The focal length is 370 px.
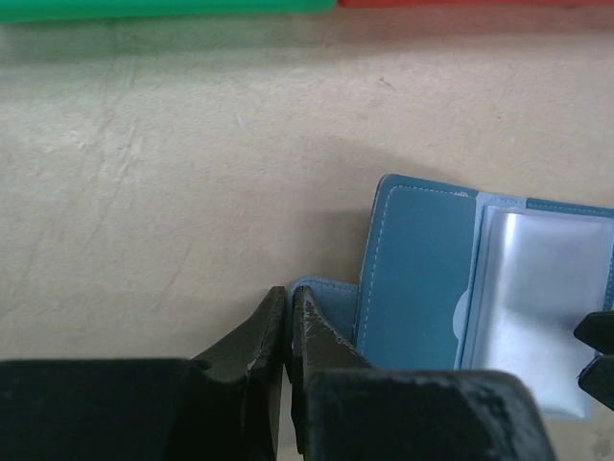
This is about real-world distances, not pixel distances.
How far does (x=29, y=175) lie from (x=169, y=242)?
0.051m

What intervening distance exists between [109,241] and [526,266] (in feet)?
0.542

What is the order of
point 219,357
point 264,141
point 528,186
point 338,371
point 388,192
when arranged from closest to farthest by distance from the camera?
point 338,371 < point 219,357 < point 388,192 < point 264,141 < point 528,186

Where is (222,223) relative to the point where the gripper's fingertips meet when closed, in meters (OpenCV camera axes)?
(-0.027, -0.029, -0.004)

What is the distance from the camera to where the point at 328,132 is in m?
0.150

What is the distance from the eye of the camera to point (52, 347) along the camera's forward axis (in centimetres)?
13.5

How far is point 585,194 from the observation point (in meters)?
0.185

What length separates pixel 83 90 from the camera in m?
0.128

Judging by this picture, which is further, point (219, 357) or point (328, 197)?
point (328, 197)

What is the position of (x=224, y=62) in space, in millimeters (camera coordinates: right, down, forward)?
(-33, -63, 137)

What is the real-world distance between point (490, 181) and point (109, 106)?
0.160 meters

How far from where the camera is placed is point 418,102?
0.517ft

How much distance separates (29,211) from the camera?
0.128 m

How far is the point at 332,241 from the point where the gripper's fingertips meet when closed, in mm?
28

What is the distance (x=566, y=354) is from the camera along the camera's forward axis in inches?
6.37

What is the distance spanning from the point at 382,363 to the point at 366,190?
0.227 ft

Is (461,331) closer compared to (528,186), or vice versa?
(461,331)

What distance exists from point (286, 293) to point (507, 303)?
0.093 metres

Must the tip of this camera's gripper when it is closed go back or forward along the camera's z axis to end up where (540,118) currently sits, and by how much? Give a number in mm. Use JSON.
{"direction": "forward", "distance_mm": 25}

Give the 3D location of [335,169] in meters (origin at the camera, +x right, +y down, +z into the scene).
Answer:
(0.010, -0.026, 0.152)

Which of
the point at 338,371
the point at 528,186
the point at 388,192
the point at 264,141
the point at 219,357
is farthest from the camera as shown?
the point at 528,186

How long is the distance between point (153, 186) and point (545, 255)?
0.161 m

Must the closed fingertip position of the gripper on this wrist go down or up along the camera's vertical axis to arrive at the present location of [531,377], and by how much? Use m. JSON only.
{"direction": "down", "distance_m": 0.039}

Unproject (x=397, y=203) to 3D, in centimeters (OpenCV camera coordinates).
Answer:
(2.8, -1.0, 12.4)

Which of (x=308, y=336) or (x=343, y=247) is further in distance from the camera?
(x=343, y=247)

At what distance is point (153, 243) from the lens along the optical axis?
13.9cm

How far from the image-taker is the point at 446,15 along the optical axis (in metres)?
0.156
